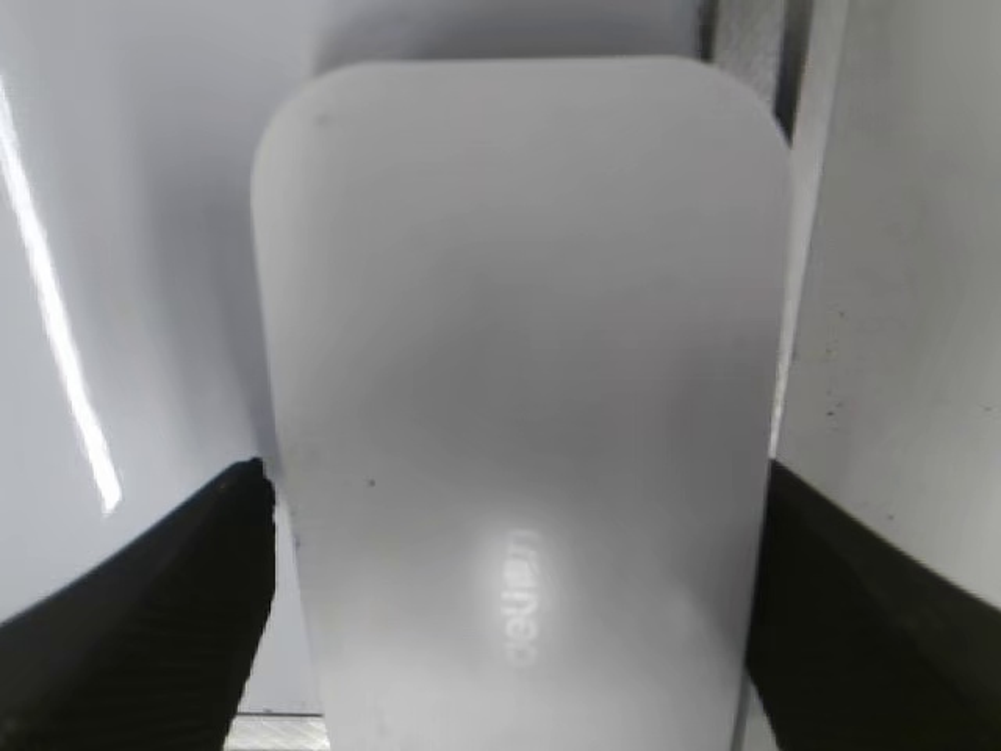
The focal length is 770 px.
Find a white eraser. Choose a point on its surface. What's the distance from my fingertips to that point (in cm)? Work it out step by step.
Where the fingertips would meet: pixel (496, 507), depth ≈ 12.1 cm
White eraser: pixel (518, 391), depth ≈ 9.5 cm
Ahead = object depth - fingertip depth = 9.5 - 12.1 = -2.6 cm
Right of the fingertips ≈ 0.3 cm
Down from the fingertips ≈ -2.0 cm
Straight-line distance = √(ahead² + right² + down²) = √((-2.6)² + 0.3² + (-2.0)²) = 3.3 cm
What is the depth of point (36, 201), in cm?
11.9
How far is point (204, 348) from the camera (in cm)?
12.8
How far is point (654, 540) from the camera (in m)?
0.102
